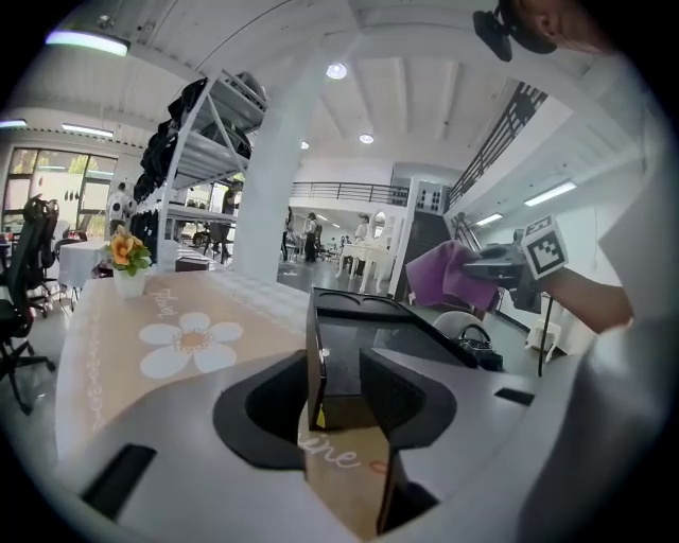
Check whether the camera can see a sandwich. No.
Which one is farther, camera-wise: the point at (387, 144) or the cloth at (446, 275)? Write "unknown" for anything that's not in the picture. The point at (387, 144) lies farther out.
